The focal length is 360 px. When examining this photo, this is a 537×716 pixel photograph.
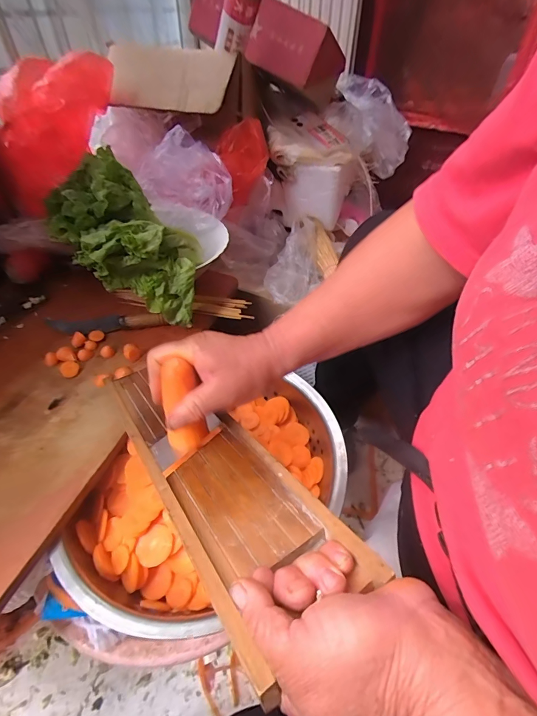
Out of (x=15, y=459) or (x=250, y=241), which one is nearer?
(x=15, y=459)

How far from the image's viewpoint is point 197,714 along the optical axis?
1.538 ft

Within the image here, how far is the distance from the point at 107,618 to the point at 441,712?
1.006ft

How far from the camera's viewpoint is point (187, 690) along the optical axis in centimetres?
48.5

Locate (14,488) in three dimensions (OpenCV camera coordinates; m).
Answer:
(-0.283, 0.146, 0.402)

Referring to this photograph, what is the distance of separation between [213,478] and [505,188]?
29.6 cm

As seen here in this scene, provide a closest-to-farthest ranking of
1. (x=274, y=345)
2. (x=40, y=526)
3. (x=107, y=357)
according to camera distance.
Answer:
(x=274, y=345) → (x=40, y=526) → (x=107, y=357)

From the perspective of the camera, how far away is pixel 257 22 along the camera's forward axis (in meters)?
0.701

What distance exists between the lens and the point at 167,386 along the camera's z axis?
30.7 cm

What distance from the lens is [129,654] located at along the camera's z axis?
0.384m

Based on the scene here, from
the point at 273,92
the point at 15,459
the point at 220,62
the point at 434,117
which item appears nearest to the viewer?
the point at 15,459

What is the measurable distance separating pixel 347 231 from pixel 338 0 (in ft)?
1.944

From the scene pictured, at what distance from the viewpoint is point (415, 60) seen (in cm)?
149.3

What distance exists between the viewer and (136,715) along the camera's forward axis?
467 millimetres

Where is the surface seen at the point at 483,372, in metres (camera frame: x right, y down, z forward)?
(0.097, 0.006, 0.163)

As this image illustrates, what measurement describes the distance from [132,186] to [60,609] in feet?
1.868

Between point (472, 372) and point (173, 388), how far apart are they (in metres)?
0.225

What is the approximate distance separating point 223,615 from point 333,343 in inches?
8.56

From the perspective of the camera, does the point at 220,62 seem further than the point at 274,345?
Yes

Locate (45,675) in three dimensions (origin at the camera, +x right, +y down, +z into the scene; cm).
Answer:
(-30.4, 43.2, 49.1)

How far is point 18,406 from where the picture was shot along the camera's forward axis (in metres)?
0.471

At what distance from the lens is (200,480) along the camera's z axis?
0.311 metres

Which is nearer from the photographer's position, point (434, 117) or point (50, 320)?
point (50, 320)
